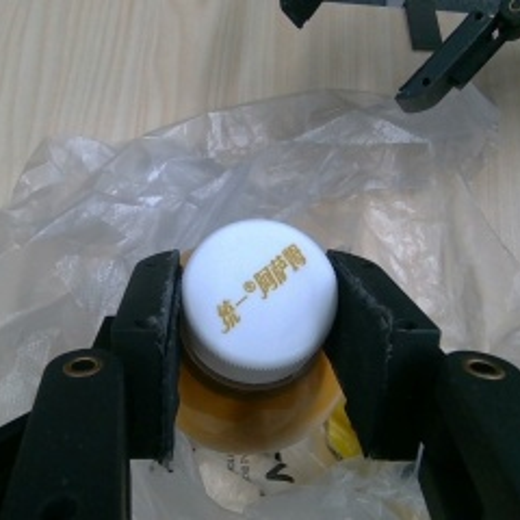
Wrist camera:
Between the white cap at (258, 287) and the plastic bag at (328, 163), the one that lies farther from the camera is the plastic bag.
